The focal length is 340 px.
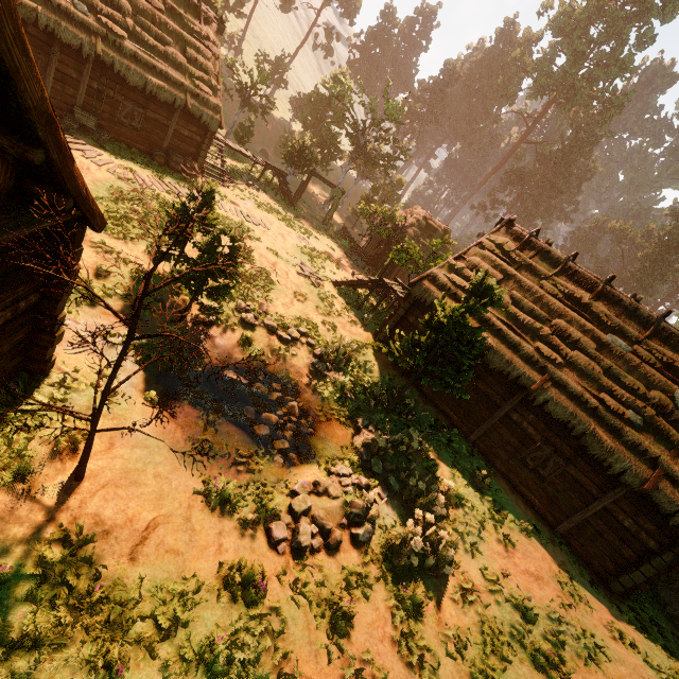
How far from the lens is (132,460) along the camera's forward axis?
6730 mm

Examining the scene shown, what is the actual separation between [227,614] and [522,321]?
1307 cm

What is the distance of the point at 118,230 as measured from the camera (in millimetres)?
12039

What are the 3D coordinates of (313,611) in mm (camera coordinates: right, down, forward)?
(-489, 5119, 6387)

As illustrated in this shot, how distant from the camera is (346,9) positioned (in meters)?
49.8

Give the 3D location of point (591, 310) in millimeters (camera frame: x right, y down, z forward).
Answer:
(10095, -1169, 13602)

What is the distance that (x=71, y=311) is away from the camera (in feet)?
28.9

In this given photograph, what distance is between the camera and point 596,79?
152 feet

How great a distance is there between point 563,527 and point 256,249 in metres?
17.2

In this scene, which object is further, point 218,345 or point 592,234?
point 592,234

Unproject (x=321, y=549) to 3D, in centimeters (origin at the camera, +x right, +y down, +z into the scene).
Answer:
(-40, 475, 770)

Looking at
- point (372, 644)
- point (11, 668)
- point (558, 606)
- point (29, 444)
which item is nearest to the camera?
point (11, 668)

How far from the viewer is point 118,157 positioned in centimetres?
1586

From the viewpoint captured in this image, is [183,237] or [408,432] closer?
[183,237]

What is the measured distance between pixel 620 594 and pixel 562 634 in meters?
4.87

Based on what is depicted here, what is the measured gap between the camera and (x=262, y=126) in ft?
156

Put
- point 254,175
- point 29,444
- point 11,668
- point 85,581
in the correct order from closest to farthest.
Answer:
point 11,668, point 85,581, point 29,444, point 254,175

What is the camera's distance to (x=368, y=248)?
34.9 m

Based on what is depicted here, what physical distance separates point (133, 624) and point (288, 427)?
606cm

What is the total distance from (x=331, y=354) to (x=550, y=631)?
33.6 feet

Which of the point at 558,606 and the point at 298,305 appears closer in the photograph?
the point at 558,606

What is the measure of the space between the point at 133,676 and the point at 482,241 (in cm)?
1702

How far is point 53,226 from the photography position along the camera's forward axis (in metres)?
5.25
